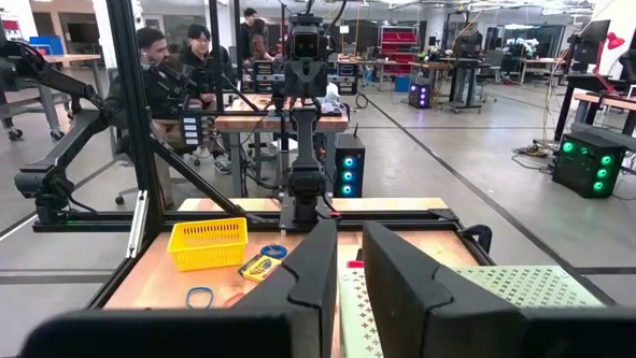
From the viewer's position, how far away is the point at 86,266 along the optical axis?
2.06m

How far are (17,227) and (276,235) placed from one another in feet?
8.50

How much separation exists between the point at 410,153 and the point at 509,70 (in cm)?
273.2

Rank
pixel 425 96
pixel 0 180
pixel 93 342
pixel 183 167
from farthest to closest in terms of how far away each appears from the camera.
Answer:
1. pixel 425 96
2. pixel 0 180
3. pixel 183 167
4. pixel 93 342

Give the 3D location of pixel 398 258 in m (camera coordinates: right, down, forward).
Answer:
(0.018, 0.018, 0.078)

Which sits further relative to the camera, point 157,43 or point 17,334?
point 157,43

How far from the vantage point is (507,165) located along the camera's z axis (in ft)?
12.69

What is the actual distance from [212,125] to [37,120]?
489.2cm

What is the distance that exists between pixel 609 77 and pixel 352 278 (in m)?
3.89

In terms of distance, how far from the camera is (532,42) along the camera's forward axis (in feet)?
16.87

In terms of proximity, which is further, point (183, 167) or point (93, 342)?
point (183, 167)

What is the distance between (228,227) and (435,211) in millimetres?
528

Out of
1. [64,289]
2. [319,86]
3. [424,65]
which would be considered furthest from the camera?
[424,65]

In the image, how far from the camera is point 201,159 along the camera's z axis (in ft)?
9.13

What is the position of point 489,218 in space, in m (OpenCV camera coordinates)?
(1.337, 0.311, 2.715)

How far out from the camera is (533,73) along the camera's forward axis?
5625 millimetres

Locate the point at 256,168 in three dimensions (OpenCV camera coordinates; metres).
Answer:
(-0.510, -0.091, 2.919)

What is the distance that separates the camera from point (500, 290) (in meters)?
0.45

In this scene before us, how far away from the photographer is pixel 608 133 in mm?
3299

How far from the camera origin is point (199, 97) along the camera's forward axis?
2265 mm

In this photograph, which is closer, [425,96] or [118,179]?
[118,179]

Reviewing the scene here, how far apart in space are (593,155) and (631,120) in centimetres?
61.6

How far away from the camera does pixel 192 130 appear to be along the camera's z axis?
210.3 centimetres
